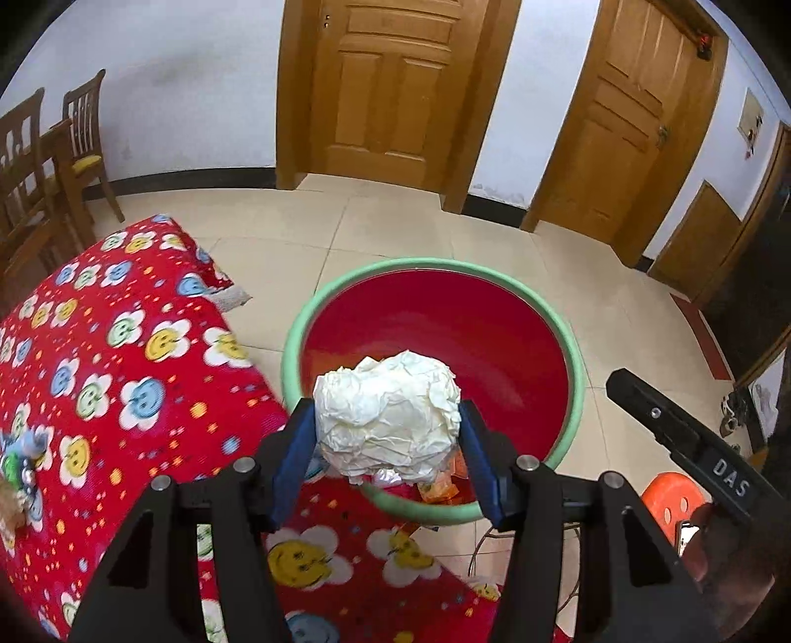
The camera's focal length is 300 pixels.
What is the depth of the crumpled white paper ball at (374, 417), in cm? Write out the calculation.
Physical span ≈ 5.4 cm
Opposite edges: (315, 417), (460, 417)
Apparent span = 460 - 315 = 145 px
Depth = focal length * physical span / apparent span = 300 * 5.4 / 145 = 11.2 cm
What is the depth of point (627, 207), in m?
1.464
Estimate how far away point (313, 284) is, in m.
1.013
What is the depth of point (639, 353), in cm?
106.8
